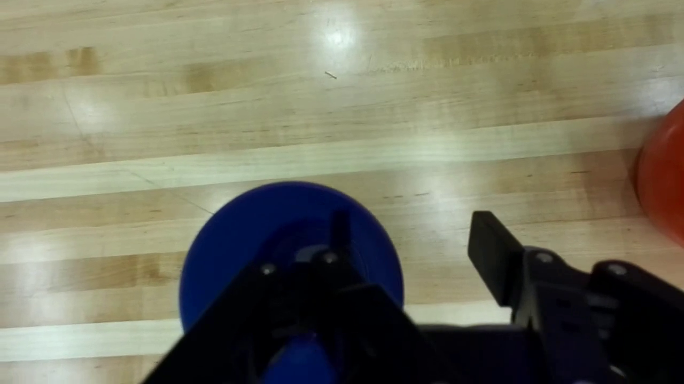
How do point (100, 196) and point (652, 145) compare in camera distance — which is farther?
point (100, 196)

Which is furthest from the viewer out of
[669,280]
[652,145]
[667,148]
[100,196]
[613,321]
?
[100,196]

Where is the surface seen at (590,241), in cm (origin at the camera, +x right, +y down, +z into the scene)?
(18.6, 3.7, 29.4)

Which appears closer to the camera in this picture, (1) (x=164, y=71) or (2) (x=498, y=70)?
(2) (x=498, y=70)

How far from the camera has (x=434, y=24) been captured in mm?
322

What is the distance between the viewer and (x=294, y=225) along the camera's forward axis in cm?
16.8

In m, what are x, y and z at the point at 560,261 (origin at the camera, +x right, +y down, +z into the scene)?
(0.069, 0.022, 0.124)

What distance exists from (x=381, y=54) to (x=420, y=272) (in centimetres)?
18.1

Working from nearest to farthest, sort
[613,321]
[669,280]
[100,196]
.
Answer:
[613,321] < [669,280] < [100,196]

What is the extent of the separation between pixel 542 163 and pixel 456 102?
0.08 meters

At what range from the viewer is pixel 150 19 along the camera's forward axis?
0.35 metres

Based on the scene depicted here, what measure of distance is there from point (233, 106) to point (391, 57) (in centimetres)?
13.8

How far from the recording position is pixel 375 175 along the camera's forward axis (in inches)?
12.43

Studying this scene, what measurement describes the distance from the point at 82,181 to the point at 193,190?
0.334 ft

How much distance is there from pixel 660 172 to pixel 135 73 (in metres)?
0.40

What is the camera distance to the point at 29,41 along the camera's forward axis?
356 mm

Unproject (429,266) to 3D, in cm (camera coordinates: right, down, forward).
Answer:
(6.7, 5.7, 30.5)

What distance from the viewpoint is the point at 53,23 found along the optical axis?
1.164 ft

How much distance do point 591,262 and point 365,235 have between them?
0.22 metres

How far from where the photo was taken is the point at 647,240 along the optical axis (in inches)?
11.41

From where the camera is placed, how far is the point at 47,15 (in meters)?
0.36

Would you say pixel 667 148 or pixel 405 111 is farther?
pixel 405 111

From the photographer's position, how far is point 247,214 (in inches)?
6.57
